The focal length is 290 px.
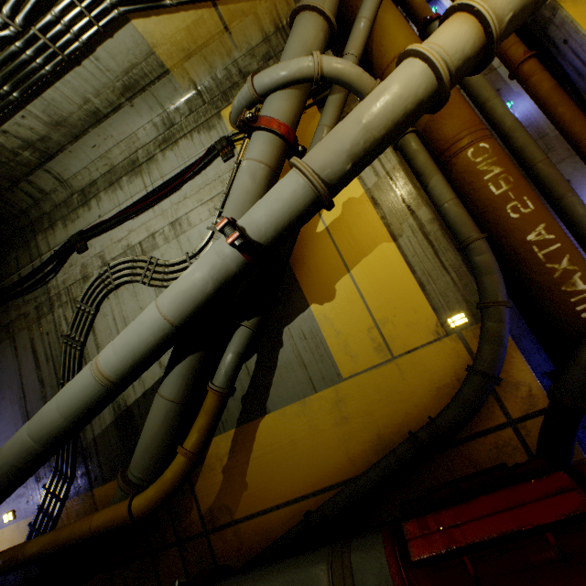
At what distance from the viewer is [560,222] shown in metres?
3.60

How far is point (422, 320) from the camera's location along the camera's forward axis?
3.46 m

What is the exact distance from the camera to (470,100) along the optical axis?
3855 mm

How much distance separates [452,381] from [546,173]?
8.56 feet

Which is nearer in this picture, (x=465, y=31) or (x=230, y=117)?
(x=465, y=31)

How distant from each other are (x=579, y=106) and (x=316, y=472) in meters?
5.59

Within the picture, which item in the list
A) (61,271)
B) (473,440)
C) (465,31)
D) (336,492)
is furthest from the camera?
(61,271)

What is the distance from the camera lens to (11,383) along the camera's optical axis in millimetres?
5109

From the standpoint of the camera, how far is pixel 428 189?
3.44m

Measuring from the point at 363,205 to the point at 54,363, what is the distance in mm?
5553

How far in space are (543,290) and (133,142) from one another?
625 centimetres

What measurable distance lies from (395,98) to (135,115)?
4318mm

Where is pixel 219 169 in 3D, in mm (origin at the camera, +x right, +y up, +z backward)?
(-1142, 1908, -4539)

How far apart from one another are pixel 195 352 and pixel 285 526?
239 cm

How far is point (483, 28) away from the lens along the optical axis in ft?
8.38

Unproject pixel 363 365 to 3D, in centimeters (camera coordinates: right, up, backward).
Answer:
(85, -89, -357)

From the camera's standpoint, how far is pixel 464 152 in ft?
11.0

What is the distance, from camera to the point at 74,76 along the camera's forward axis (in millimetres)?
4074

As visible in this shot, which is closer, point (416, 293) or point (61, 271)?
point (416, 293)

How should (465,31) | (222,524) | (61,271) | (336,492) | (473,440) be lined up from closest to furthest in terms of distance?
(465,31), (473,440), (336,492), (222,524), (61,271)

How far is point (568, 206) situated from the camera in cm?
327

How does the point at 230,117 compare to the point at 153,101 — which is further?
the point at 153,101

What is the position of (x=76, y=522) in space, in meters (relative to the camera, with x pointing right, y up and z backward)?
(-2.35, -2.49, -3.19)
